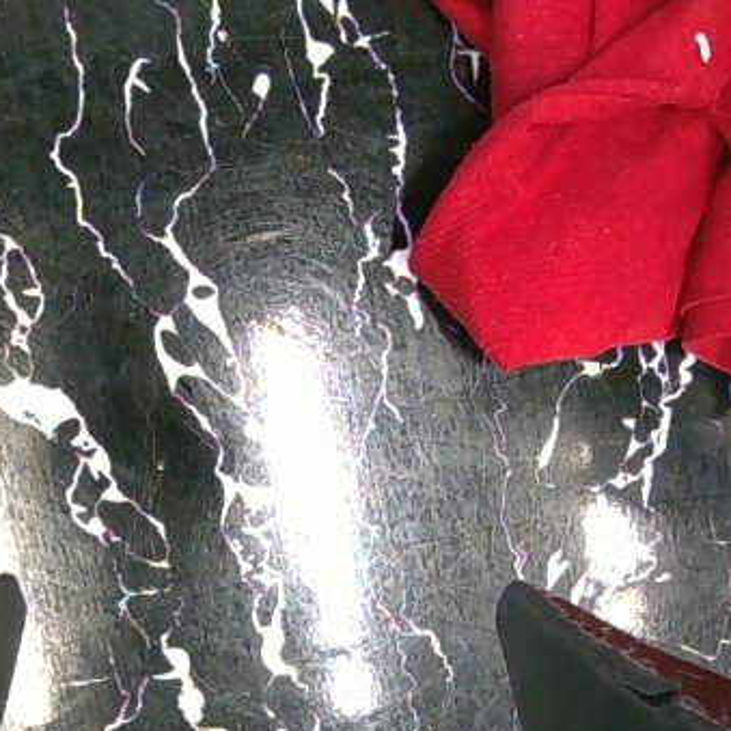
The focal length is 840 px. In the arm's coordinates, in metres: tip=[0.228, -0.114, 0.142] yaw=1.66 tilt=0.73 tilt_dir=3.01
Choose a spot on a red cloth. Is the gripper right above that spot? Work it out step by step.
Red cloth: pixel (714, 164)
Spot straight below the gripper: (188, 487)
Error right in the image ≈ 0.166 m
Error up in the image ≈ 0.107 m
Image right, in the arm's axes = (cos(yaw), sin(yaw)) = (cos(1.66), sin(1.66)) = (-0.089, 0.996)
Image up, in the arm's axes = (-sin(yaw), cos(yaw)) = (-0.996, -0.089)
Move = error right × image right + error up × image up = 0.166 × (-0.089, 0.996) + 0.107 × (-0.996, -0.089) = (-0.121, 0.156) m
Goal = tip + move = (0.228, -0.114) + (-0.121, 0.156) = (0.107, 0.042) m
Distance to move = √((-0.121)² + 0.156²) = 0.197 m
Lined up (within 0.02 m)? 0.197 ≥ 0.02, so no
